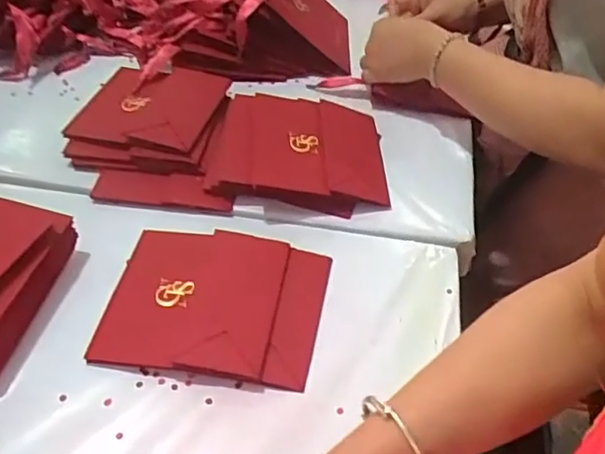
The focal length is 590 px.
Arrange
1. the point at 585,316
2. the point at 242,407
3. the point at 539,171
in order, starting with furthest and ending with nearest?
the point at 539,171 → the point at 242,407 → the point at 585,316

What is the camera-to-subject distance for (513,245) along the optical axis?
0.716 meters

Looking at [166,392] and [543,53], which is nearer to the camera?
[166,392]

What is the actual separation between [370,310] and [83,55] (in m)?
0.499

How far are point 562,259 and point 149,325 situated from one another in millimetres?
506

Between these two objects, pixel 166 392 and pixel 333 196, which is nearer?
pixel 166 392

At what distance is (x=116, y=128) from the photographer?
0.628 m

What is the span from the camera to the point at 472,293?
76.1cm

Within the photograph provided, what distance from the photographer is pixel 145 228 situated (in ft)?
1.922

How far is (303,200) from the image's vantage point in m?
0.583

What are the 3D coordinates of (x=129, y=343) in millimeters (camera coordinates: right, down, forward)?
(-136, 92, 479)

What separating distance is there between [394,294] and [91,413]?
0.267 metres

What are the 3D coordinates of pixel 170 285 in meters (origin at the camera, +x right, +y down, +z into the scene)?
(-0.112, 0.050, 0.518)

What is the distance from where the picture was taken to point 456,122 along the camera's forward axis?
70.3 cm

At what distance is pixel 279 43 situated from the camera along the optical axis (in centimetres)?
72.9

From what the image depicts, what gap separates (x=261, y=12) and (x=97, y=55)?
8.83 inches

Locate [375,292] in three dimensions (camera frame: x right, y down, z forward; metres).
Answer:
(0.067, 0.060, 0.539)

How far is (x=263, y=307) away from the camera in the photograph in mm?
509

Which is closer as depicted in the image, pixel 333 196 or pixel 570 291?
pixel 570 291

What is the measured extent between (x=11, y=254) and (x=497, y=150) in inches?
20.90

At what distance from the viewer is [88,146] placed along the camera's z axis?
2.039 ft

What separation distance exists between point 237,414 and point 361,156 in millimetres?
295

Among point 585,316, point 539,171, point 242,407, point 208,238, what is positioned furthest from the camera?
point 539,171
